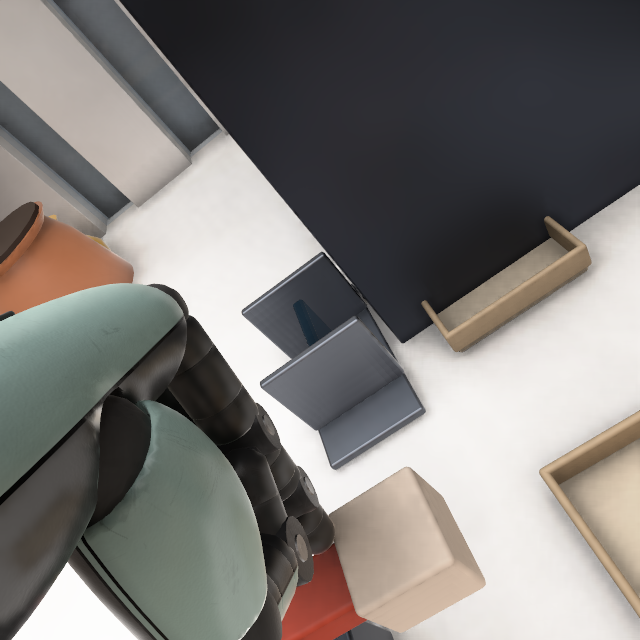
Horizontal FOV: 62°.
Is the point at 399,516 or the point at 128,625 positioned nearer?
the point at 128,625

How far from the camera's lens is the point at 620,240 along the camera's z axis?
299 millimetres

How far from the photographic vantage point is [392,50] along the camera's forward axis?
22.8 centimetres

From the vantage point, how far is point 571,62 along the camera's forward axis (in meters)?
0.254

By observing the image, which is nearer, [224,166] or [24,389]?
[24,389]

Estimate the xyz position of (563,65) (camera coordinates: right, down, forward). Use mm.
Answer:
(117, -122, 254)

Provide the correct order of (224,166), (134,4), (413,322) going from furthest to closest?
(224,166) > (413,322) > (134,4)

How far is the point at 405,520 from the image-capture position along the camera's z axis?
16.2 cm

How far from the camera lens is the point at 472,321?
0.973ft

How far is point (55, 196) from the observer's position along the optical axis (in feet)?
2.368

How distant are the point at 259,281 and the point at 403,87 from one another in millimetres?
265

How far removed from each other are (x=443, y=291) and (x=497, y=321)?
3.9 cm

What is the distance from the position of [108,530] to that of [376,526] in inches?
4.11

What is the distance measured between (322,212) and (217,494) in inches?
7.79

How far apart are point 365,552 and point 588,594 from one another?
0.115 m

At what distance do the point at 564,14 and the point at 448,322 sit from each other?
0.168 meters

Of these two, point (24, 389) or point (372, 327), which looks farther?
point (372, 327)

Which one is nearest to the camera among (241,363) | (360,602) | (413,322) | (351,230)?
(360,602)

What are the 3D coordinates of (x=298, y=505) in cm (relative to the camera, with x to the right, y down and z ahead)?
(-0.6, 5.6, 15.9)

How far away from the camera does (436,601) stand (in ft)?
0.532

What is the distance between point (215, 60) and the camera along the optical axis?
0.213m

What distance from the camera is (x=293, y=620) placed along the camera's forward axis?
0.560ft

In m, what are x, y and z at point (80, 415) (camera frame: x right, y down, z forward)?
(-0.035, 0.014, 0.076)
